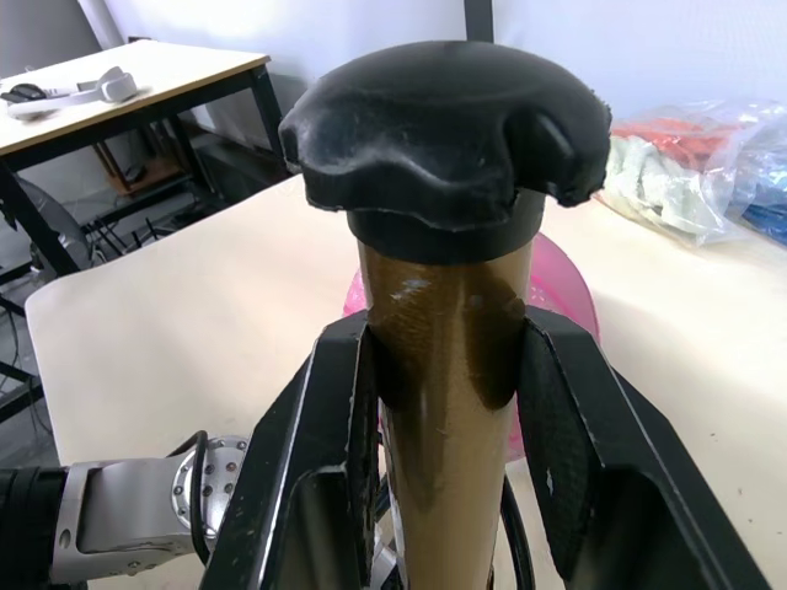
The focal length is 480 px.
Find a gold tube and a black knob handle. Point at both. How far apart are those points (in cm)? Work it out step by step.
Gold tube: pixel (444, 322), depth ~ 7.4 cm
Black knob handle: pixel (438, 140), depth ~ 5.9 cm
Offset in the image plane ~ 2.3 cm
Depth offset = 7.4 - 5.9 = 1.5 cm
Distance = sqrt(offset in the image plane**2 + depth offset**2) = sqrt(2.3**2 + 1.5**2) = 2.7 cm
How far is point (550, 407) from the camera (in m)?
0.071
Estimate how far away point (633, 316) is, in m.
0.437
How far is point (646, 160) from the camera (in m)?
0.538
